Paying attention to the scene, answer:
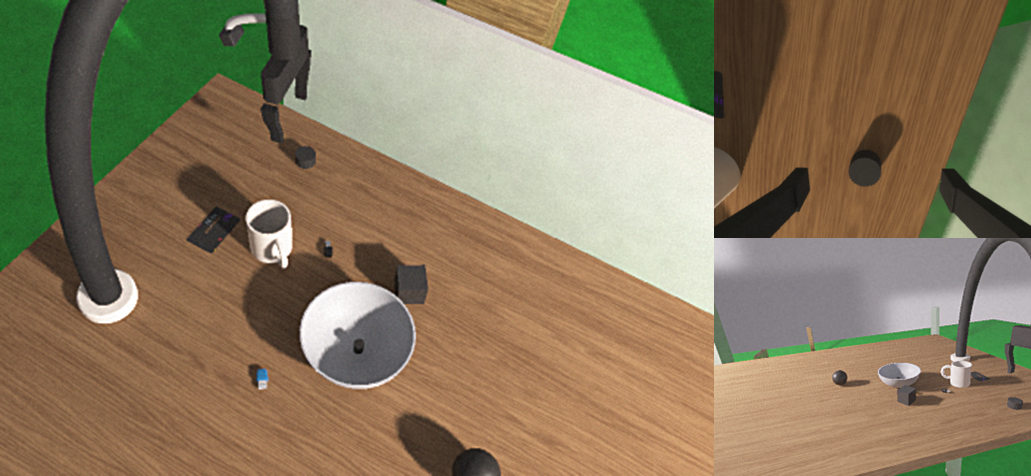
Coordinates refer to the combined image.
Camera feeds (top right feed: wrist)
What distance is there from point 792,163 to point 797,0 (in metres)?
0.181

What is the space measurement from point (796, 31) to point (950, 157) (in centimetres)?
70.6

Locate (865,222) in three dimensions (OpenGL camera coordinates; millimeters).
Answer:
(-10, -145, -283)

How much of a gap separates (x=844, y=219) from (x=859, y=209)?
0.027 meters

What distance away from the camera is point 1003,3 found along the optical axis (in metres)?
0.206

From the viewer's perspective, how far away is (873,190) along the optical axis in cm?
26.9

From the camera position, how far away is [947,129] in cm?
24.3

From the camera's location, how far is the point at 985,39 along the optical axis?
215 mm

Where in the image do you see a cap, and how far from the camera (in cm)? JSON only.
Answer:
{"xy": [865, 168], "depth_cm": 23.5}

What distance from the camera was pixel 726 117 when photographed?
0.801 feet

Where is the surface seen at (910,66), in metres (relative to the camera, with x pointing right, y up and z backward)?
(0.041, 0.056, -0.224)

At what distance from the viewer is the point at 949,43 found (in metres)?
0.217

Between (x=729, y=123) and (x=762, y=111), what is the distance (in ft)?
0.146

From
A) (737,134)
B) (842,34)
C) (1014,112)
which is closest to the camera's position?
(842,34)

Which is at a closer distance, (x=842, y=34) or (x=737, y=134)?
(x=842, y=34)

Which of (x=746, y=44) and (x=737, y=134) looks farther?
(x=737, y=134)

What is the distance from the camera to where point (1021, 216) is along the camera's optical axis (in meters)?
0.404

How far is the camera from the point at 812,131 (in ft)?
0.811
